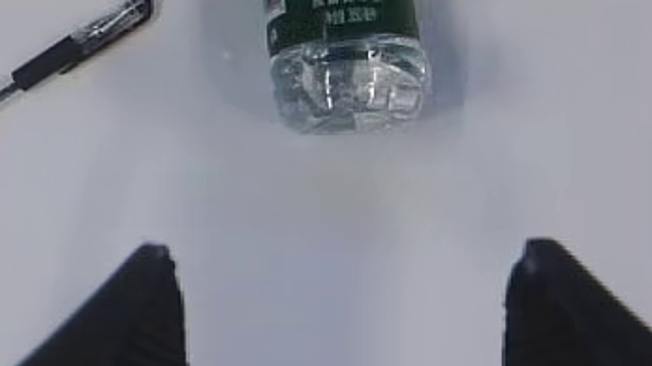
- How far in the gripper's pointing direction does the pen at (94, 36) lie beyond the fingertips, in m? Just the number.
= 0.273
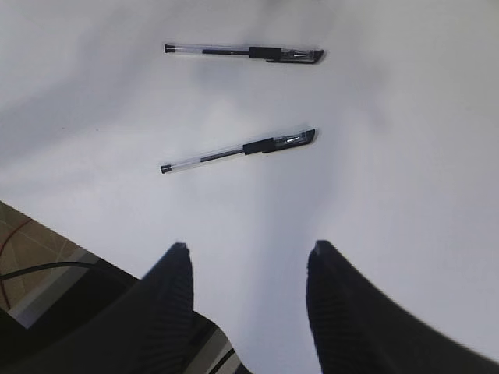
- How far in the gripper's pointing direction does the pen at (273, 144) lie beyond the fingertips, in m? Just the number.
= 0.233
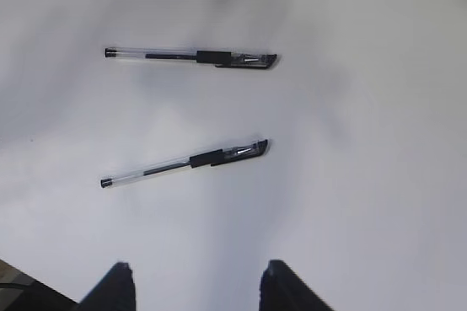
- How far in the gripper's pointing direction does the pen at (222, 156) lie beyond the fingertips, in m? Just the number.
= 0.232
